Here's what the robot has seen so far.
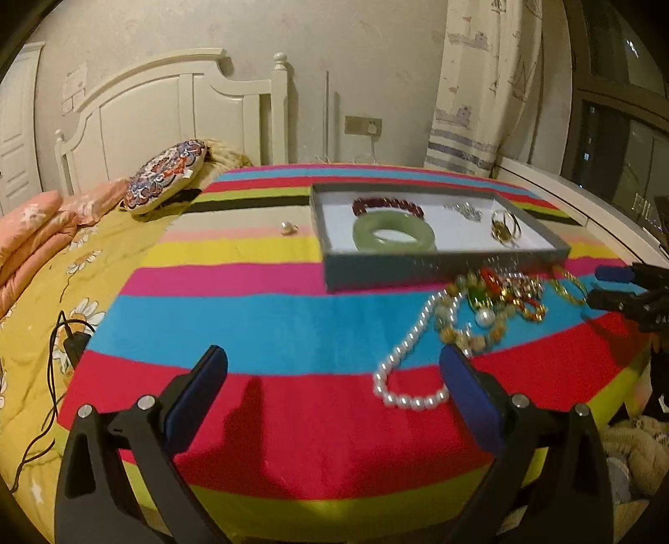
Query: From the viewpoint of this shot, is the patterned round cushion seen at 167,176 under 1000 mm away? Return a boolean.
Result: True
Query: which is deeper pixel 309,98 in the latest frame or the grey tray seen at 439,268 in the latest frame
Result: The farther one is pixel 309,98 in the latest frame.
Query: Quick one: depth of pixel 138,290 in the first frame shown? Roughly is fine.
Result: About 183 mm from the camera.
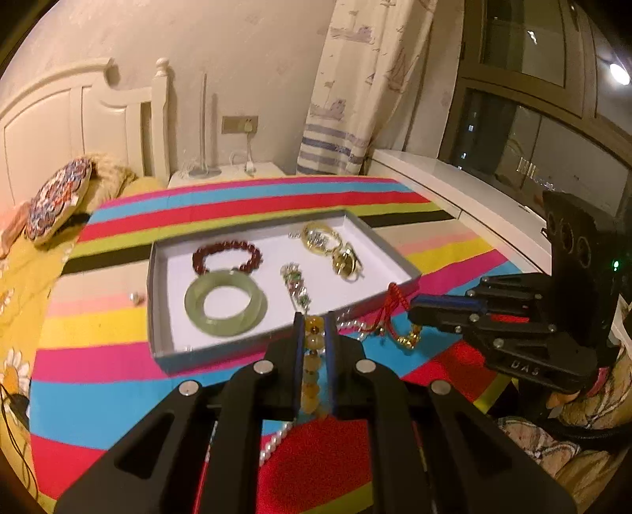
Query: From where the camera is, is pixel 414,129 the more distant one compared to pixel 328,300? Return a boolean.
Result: True
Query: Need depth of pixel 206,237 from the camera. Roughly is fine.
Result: 293 mm or so.
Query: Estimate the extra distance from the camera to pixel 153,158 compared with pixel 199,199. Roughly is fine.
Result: The gap is 431 mm.
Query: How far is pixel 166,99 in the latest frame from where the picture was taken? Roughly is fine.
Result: 719 mm, roughly.
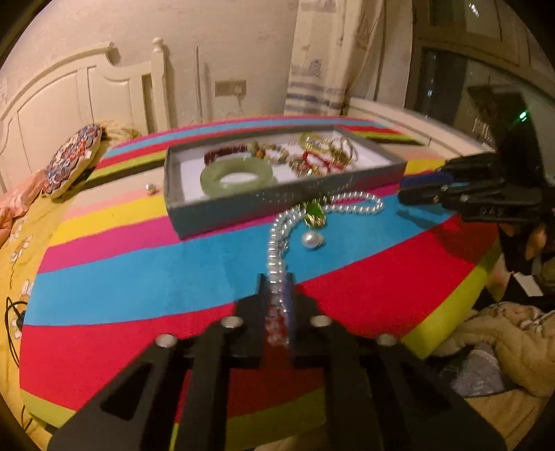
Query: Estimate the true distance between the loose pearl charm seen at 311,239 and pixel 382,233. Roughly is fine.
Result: About 73 mm apart.
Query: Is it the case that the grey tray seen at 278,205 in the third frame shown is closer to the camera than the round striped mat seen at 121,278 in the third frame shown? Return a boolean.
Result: False
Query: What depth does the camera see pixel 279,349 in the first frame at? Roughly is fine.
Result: It's 148 mm away.
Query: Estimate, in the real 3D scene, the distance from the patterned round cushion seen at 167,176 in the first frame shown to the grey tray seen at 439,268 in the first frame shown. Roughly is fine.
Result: It's about 848 mm.
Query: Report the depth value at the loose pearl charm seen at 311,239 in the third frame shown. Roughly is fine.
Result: It's about 158 mm away.
